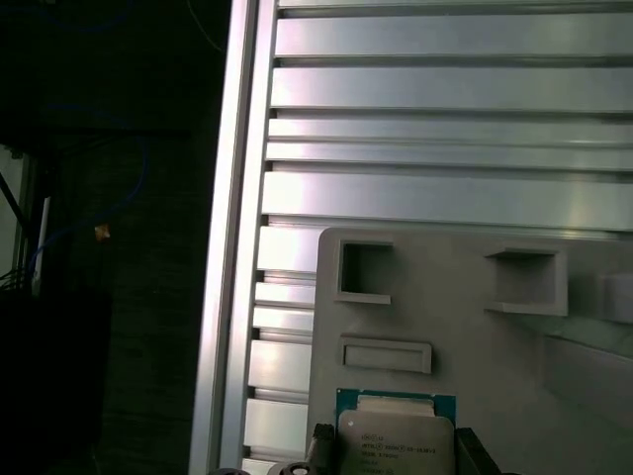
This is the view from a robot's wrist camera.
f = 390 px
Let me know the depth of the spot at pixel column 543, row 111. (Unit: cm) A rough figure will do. 27 centimetres
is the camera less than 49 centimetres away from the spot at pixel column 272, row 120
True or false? true
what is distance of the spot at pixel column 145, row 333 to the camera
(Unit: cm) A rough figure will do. 114 centimetres
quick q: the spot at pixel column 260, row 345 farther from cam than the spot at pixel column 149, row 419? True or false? false
